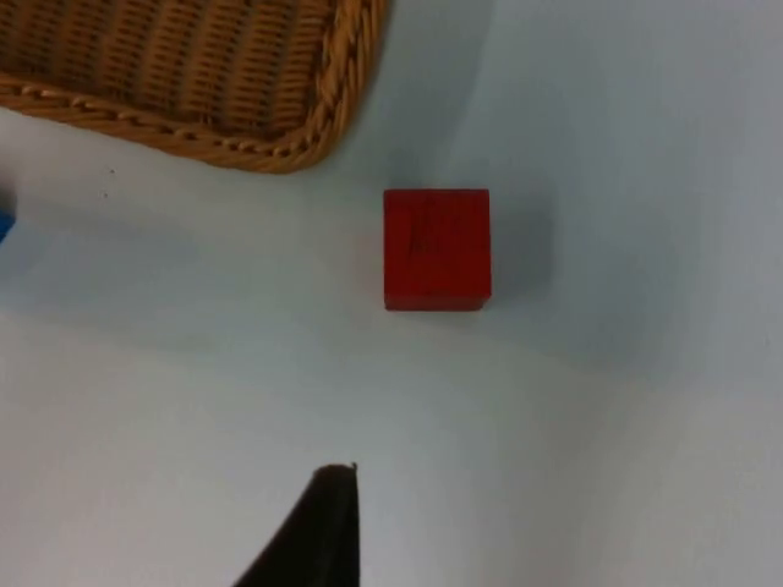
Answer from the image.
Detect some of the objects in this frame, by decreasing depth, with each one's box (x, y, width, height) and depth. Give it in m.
1. brown wicker basket: [0, 0, 387, 172], 0.388 m
2. red cube: [384, 190, 108, 121], 0.337 m

